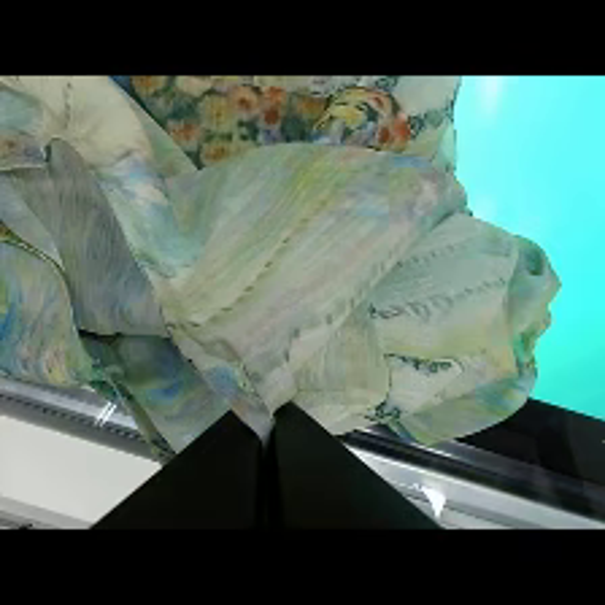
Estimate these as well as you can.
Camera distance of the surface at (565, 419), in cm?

Close to 37 cm.

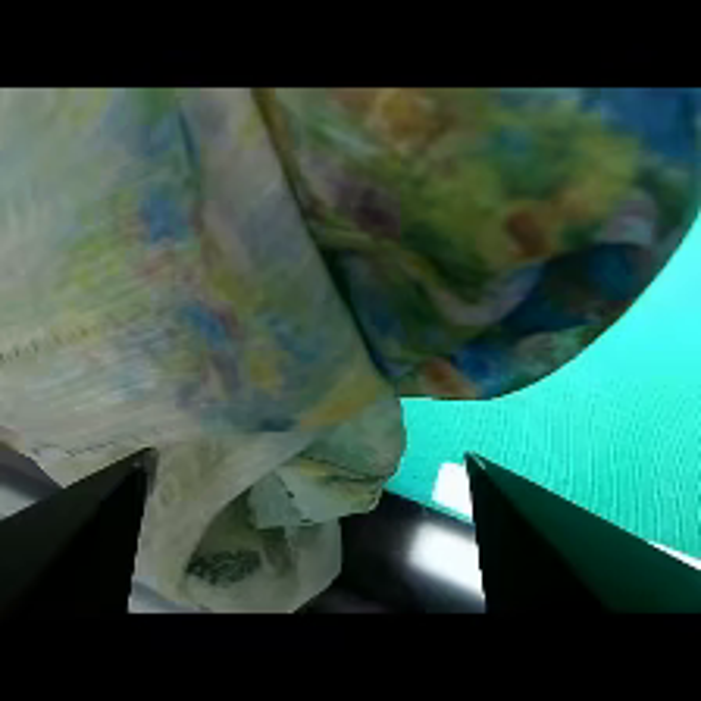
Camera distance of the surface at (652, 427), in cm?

Close to 17 cm.

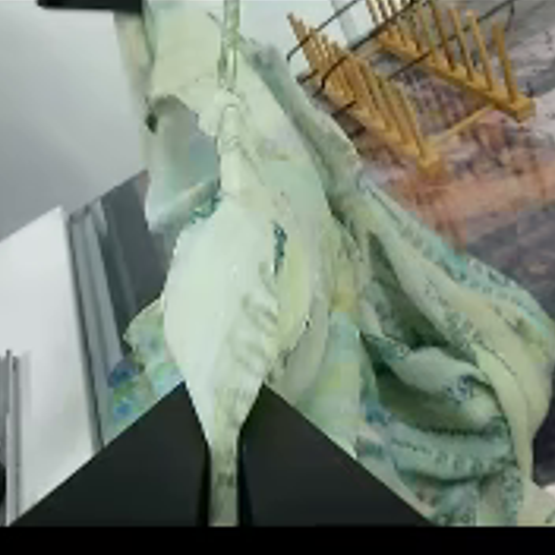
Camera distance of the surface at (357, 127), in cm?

Close to 88 cm.

